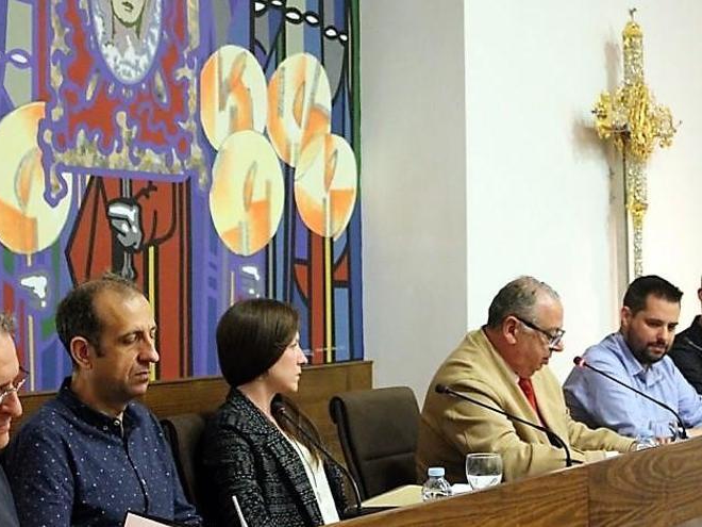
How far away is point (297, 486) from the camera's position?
3271 mm

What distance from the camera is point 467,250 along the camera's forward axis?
4.99m

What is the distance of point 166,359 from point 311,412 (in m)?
0.76

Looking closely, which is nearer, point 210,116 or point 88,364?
point 88,364

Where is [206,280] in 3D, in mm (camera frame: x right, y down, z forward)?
(-480, 57, 4380)

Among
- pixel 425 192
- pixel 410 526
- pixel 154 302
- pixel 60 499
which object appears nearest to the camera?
pixel 410 526

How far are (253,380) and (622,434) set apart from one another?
1.56 m

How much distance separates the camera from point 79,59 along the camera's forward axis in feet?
12.8

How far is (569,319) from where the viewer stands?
18.6ft

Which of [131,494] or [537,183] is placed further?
[537,183]

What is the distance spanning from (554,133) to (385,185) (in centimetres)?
84

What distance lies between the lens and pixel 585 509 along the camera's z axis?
108 inches

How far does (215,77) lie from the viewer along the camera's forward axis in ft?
14.5

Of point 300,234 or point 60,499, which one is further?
point 300,234

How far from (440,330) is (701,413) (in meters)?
1.00

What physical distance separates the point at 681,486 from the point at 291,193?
2041 mm

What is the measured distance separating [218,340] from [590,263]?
2799mm

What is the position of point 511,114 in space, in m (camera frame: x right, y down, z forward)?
(0.63, -0.59, 5.23)

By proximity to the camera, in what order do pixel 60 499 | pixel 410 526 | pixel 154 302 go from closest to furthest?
pixel 410 526 → pixel 60 499 → pixel 154 302

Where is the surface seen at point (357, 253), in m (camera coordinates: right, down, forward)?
(0.03, -0.04, 5.20)

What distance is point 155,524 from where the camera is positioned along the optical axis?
2063 mm

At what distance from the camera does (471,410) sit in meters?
3.72

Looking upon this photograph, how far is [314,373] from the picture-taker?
15.8 ft
